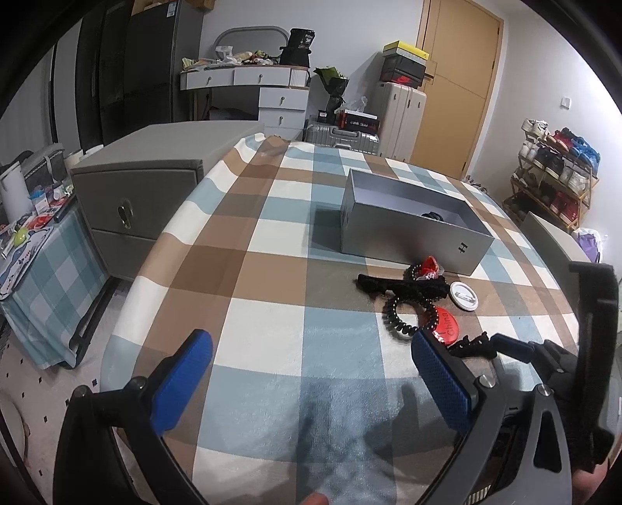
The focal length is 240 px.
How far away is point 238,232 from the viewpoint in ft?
0.861

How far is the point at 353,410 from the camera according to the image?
0.457 ft

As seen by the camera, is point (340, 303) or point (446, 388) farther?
point (340, 303)

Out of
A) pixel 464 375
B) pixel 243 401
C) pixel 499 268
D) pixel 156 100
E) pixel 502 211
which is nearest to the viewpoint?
pixel 464 375

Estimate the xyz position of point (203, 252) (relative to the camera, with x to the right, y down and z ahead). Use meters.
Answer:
(-0.113, -0.013, 0.231)

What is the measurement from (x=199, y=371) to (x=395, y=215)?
0.208 meters

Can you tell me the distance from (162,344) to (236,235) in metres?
0.146

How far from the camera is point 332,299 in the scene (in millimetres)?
210

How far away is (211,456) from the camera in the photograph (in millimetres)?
102

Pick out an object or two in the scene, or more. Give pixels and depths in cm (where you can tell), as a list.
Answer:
- white dresser (253,86): 125.0 cm
- shoe rack (553,178)
- small cluttered side table (35,241)
- checked cloth (272,272): 22.4 cm
- grey drawer cabinet (136,194): 34.9 cm

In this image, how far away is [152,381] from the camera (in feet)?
0.202

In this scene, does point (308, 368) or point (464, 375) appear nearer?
point (464, 375)

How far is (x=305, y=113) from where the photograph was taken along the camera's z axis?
1431 mm

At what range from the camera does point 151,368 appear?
0.135 meters

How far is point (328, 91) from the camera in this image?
151.5 centimetres

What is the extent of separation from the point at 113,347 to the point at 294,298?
0.165 m

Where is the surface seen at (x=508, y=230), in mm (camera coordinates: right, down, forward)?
(456, -81, 411)

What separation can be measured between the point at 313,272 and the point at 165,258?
0.495 ft
